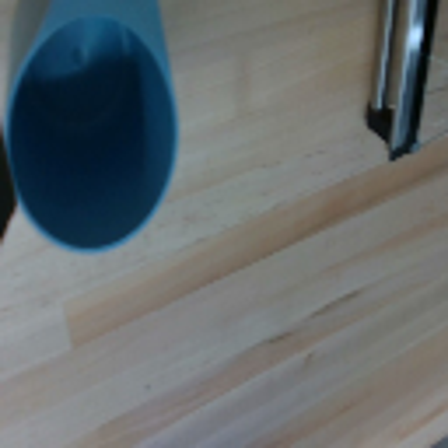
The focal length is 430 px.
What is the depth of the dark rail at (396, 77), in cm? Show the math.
Physical span ≈ 4.3 cm
Edges: (371, 75), (424, 81)
Span in the image = sqrt((424 - 371)^2 + (81 - 75)^2) = 53 px
Depth = focal length * physical span / span in the image = 430 * 4.3 / 53 = 34.9 cm
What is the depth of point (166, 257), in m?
0.36
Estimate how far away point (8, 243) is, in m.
0.30
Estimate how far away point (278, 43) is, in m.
0.34
